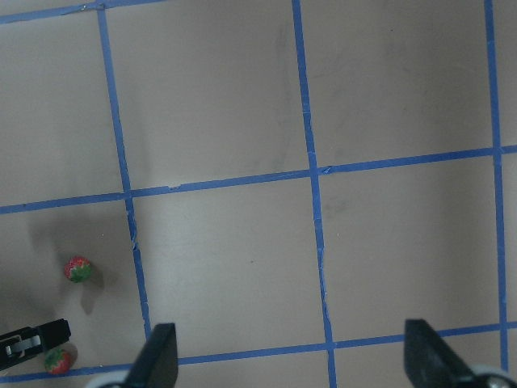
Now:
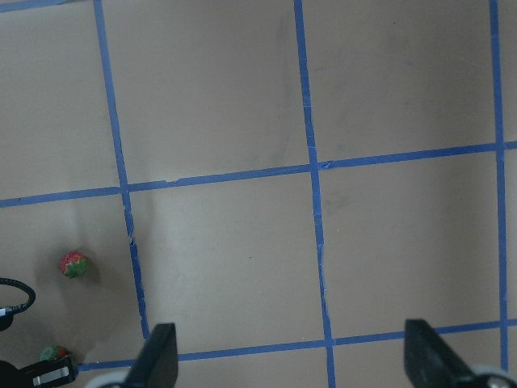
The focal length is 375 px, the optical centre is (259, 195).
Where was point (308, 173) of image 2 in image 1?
[308, 178]
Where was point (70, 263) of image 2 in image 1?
[75, 268]
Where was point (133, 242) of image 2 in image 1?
[136, 247]
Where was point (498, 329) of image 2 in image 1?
[498, 332]
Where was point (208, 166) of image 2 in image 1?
[209, 172]
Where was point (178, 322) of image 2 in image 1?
[179, 326]
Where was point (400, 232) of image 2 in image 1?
[399, 236]
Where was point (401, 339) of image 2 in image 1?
[402, 341]
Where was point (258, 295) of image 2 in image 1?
[260, 299]
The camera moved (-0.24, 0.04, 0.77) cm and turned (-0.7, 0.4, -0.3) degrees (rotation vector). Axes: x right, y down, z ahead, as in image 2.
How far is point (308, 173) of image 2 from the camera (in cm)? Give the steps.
In image 1: (308, 178)
Lens distortion: small
Without the rotation = (308, 178) rotated by (0.7, -0.4, 0.3) degrees = (305, 174)
Disparity in x = 305 − 308 = -3 px, too small to triangulate
Estimated depth ≈ 47.5 cm
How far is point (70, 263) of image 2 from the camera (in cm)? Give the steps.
In image 1: (75, 268)
Lens distortion: small
Without the rotation = (75, 268) rotated by (0.7, -0.4, 0.3) degrees = (72, 263)
Disparity in x = 72 − 70 = 2 px, too small to triangulate
Estimated depth ≈ 46.2 cm
